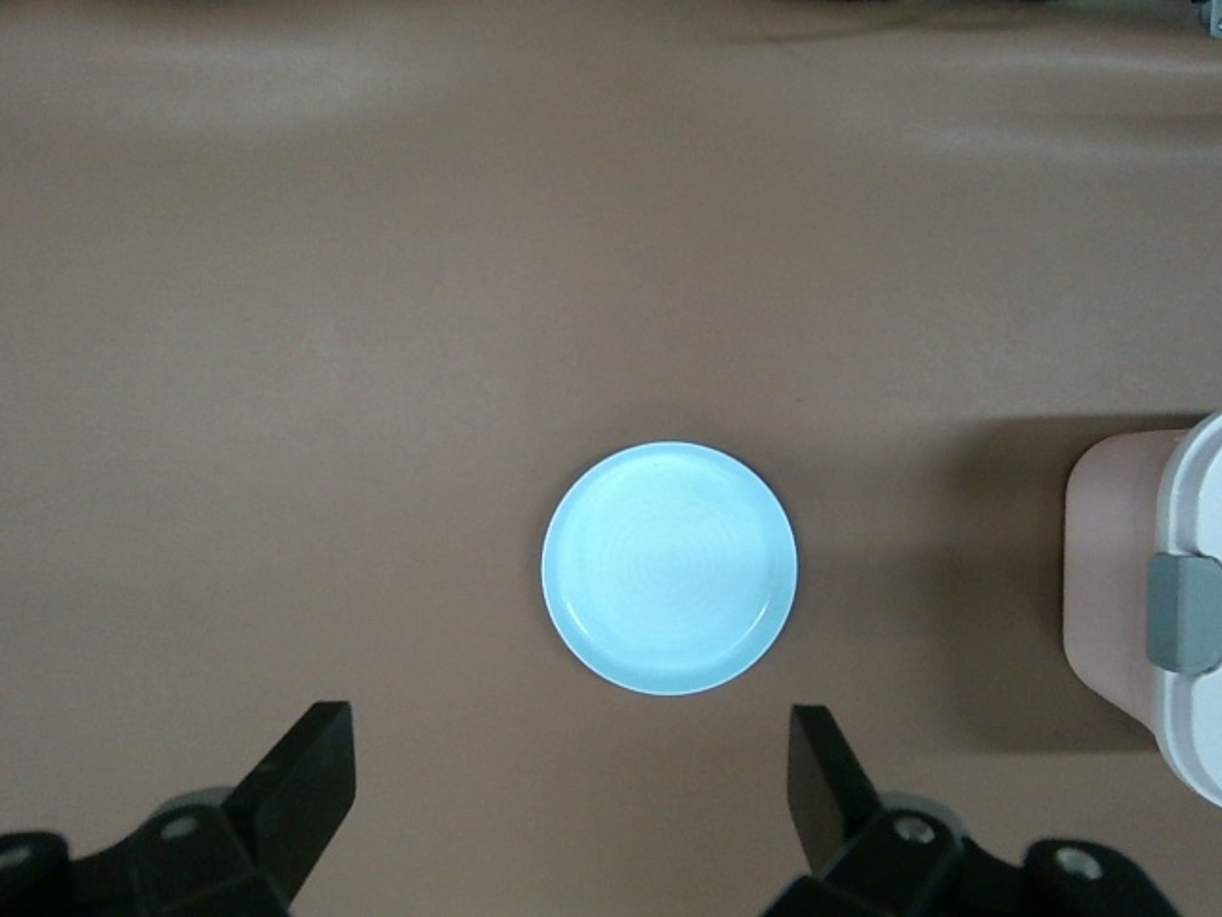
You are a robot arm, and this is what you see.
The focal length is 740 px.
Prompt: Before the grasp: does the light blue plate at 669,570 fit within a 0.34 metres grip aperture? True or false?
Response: True.

